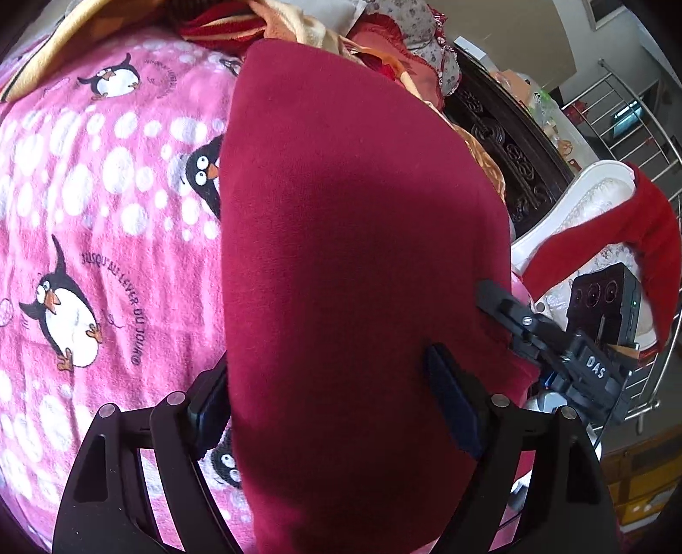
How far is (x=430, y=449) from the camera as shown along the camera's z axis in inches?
3.74

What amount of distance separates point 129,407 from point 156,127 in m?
0.130

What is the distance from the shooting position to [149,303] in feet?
0.303

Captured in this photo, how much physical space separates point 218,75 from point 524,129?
1.132 metres

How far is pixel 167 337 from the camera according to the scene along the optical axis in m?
0.094

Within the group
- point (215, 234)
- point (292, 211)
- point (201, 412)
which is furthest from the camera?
point (215, 234)

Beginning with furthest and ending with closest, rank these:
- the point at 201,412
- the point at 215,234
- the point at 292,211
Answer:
the point at 215,234, the point at 292,211, the point at 201,412

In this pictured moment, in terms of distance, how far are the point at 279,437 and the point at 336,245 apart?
2.68 inches

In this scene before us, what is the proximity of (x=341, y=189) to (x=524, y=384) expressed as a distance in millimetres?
160

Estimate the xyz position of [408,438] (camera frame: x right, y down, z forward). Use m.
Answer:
(0.028, 0.066, 0.092)

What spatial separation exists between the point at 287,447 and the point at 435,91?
92.1 centimetres

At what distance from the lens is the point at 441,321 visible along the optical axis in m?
0.113

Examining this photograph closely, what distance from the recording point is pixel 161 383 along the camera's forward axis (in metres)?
0.086

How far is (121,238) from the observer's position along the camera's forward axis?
87 mm

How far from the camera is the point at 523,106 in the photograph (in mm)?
724

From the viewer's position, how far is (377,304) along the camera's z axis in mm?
95

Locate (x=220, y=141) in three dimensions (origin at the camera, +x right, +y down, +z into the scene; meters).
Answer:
(-0.061, -0.070, 0.113)

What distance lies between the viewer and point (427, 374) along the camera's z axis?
104mm

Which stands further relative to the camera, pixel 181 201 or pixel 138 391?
pixel 181 201

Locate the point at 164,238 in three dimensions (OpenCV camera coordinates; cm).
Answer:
(-7.9, -1.7, 9.9)

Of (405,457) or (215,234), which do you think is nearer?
(405,457)

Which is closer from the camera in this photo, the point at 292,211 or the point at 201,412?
the point at 201,412

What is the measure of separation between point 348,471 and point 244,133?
0.436 ft
